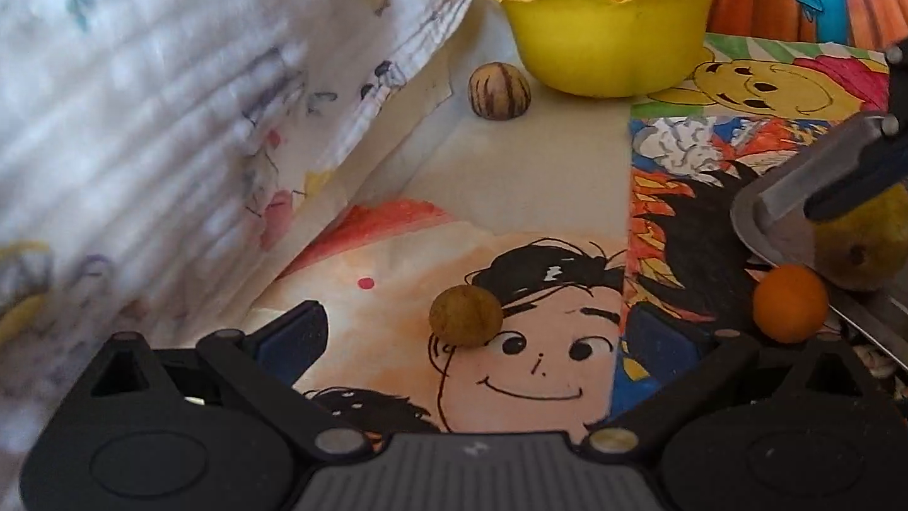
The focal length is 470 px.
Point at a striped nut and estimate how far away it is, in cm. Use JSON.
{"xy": [499, 88], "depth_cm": 36.8}
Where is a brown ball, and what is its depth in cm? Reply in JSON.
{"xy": [465, 313], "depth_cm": 18.0}
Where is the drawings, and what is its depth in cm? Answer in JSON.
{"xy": [547, 274], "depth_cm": 22.0}
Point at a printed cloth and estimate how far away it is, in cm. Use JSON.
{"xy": [157, 6], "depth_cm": 8.7}
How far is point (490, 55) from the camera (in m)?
0.426
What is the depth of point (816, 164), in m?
0.231
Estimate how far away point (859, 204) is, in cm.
13.1
